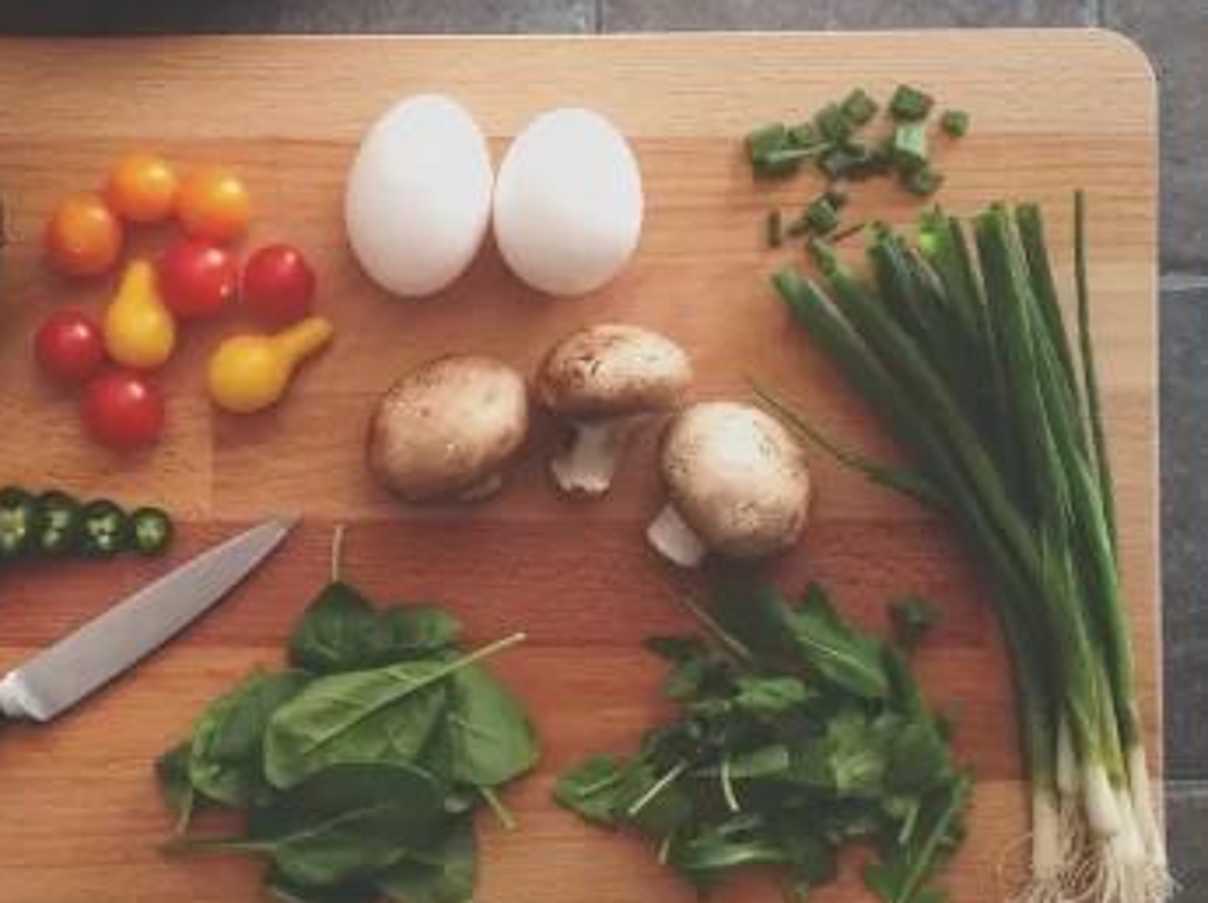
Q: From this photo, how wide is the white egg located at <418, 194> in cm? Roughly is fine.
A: ~4 cm
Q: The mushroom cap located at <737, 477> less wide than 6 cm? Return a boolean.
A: true
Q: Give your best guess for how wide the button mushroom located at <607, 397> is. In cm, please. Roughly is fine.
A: ~4 cm
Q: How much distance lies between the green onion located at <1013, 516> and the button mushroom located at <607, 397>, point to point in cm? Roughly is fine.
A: ~13 cm
